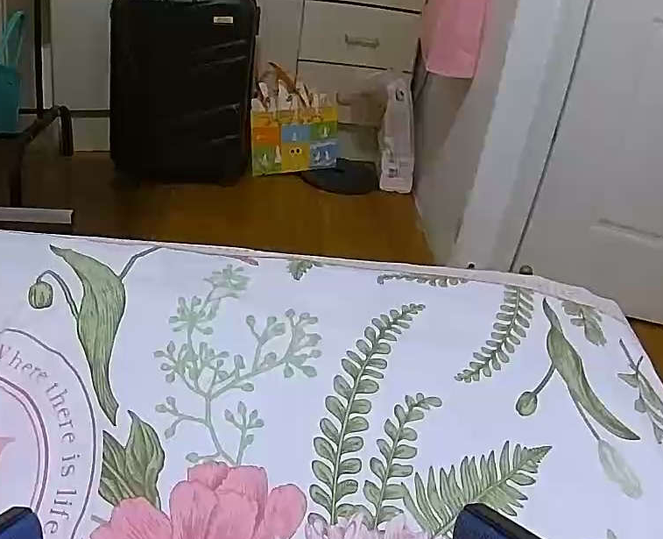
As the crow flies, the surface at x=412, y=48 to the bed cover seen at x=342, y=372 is 156 centimetres.
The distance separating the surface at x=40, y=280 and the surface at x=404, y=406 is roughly 34 centimetres.
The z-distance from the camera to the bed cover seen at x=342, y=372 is 50 centimetres.
